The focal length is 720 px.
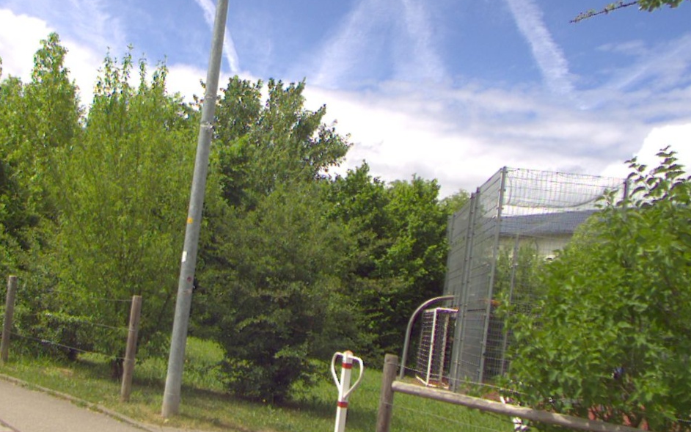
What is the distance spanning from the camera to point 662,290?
4.73 meters

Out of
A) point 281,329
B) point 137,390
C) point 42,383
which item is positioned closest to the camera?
point 42,383

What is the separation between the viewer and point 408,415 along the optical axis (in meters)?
10.5

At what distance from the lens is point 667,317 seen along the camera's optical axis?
5.07 metres

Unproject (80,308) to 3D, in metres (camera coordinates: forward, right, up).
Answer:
(8.64, -3.32, -1.10)

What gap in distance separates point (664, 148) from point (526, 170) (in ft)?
39.0

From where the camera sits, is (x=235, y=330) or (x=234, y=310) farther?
(x=234, y=310)

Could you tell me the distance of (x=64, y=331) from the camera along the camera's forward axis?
29.4 feet

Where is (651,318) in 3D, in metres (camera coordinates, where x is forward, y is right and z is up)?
(5.57, 2.12, -0.72)

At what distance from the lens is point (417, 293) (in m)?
24.8

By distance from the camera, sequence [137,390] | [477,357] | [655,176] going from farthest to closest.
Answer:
[477,357], [137,390], [655,176]

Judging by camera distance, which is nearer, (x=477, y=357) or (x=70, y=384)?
(x=70, y=384)

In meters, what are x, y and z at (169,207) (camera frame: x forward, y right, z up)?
(8.16, -2.03, 0.11)

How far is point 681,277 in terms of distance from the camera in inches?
180

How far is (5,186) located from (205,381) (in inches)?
198

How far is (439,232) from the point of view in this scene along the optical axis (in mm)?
24535

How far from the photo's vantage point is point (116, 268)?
8060 millimetres

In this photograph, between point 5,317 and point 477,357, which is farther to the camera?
point 477,357

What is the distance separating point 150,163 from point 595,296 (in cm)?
449

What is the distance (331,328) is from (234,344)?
4.08 ft

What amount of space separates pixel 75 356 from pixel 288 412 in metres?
3.28

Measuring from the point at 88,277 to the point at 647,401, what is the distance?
6.01 m

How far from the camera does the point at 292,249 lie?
30.2 feet
